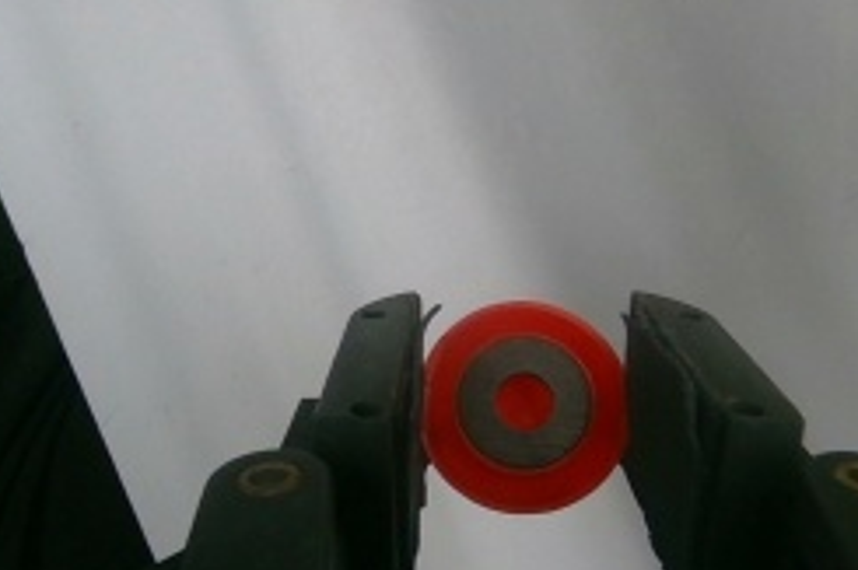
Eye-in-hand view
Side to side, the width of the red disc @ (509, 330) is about 2 cm.
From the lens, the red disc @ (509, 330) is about 9 cm away.
